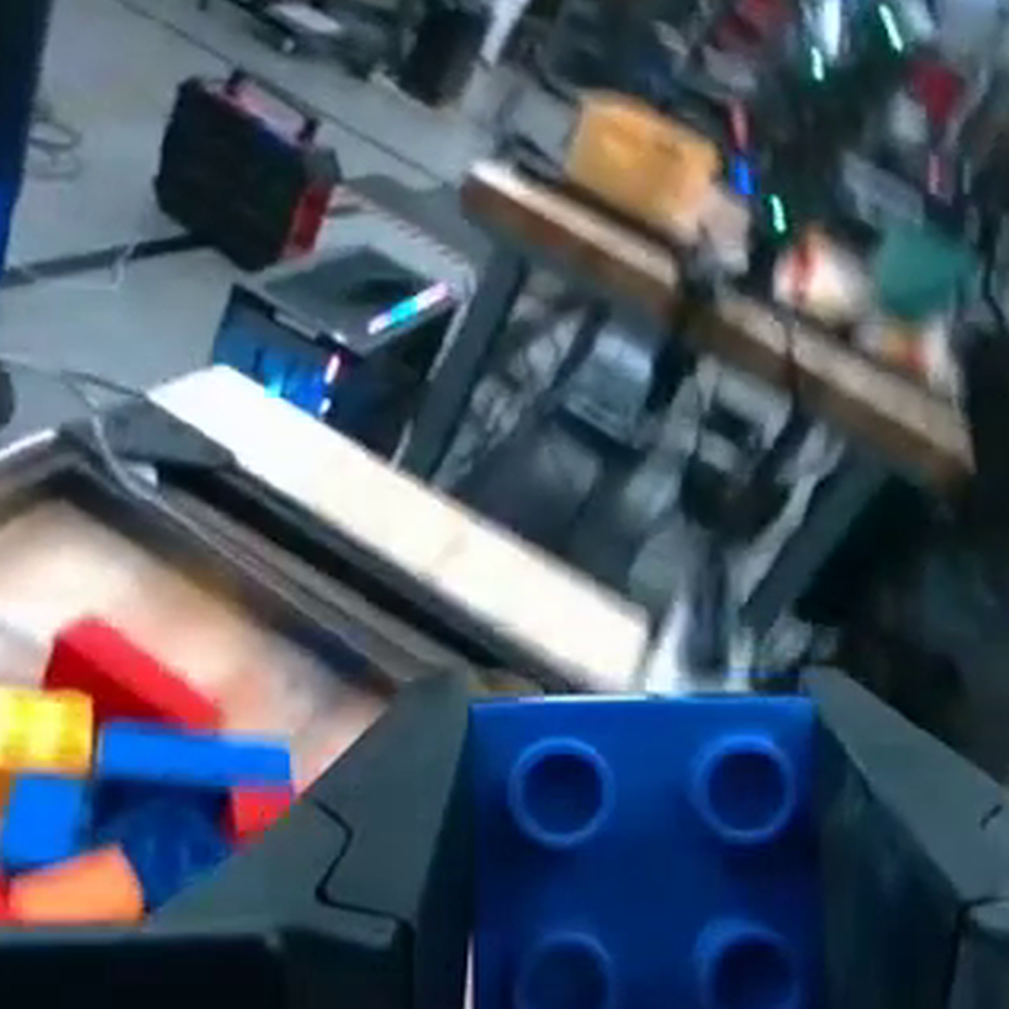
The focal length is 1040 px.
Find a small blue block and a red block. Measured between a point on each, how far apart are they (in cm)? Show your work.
Small blue block: at (42, 829), depth ~ 30.6 cm
Red block: at (97, 663), depth ~ 36.8 cm
Gap in the image plane ~ 4.3 cm
Depth gap = 36.8 - 30.6 = 6.2 cm
Total distance = sqrt(gap in the image plane**2 + depth gap**2) = sqrt(4.3**2 + 6.2**2) = 7.5 cm
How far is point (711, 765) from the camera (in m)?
0.087
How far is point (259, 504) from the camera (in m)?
0.513
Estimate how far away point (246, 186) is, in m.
2.904
